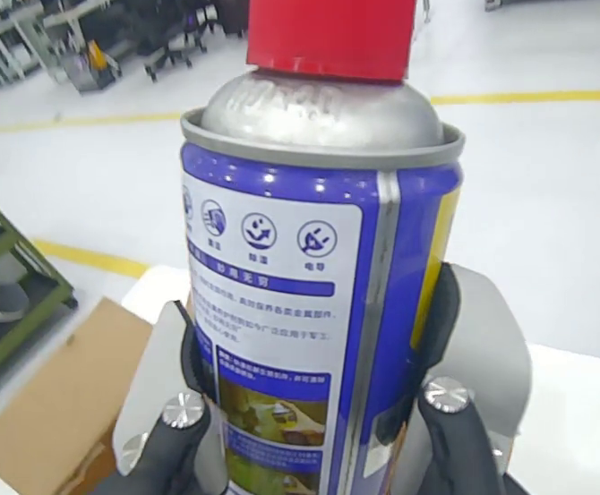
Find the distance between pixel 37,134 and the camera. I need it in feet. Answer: 13.6 feet, roughly.
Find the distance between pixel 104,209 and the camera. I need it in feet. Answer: 8.7 feet, roughly.
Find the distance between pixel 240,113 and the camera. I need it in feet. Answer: 0.3 feet, roughly.
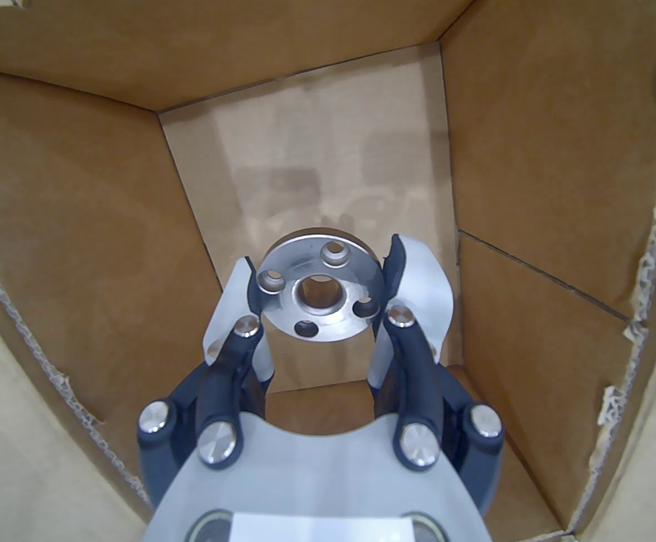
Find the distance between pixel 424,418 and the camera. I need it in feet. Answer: 0.2 feet, roughly.
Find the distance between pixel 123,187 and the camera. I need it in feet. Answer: 0.5 feet, roughly.
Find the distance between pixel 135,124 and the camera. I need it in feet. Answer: 0.6 feet, roughly.
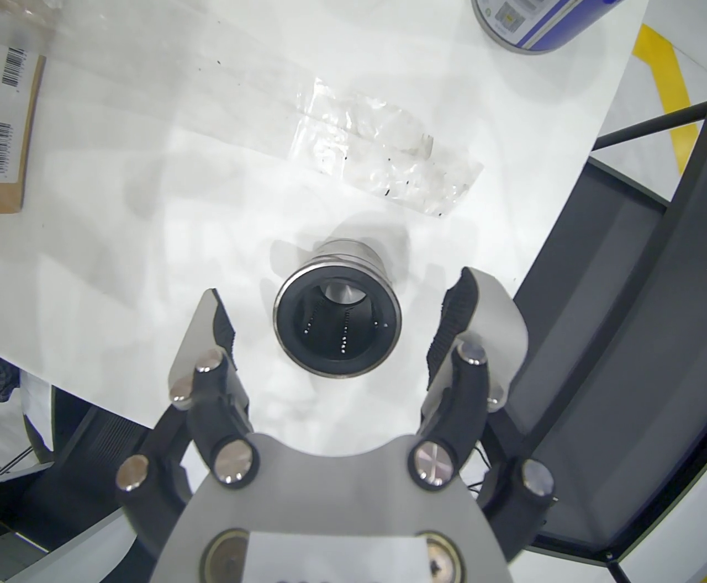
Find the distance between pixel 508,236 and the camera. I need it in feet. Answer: 0.5 feet, roughly.
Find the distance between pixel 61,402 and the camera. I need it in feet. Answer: 1.7 feet, roughly.
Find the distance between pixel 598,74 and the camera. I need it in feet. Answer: 0.4 feet, roughly.
